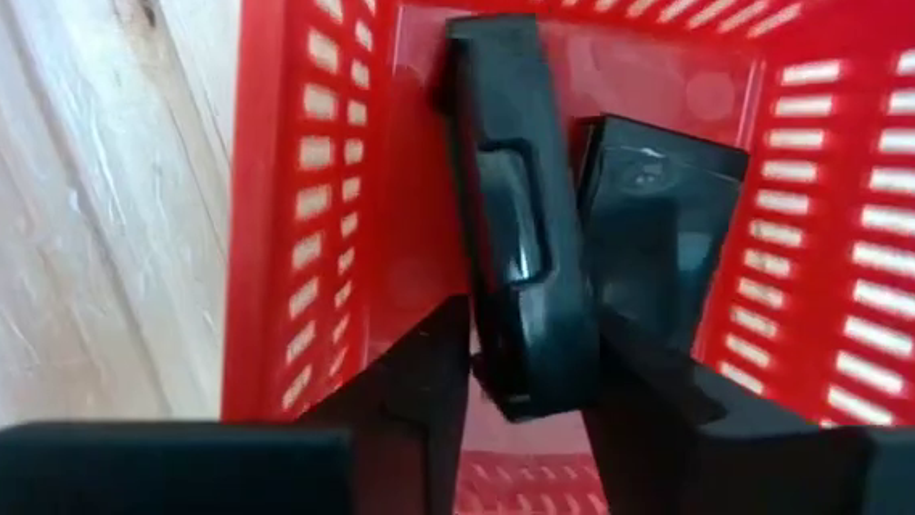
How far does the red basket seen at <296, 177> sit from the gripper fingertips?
0.059 m
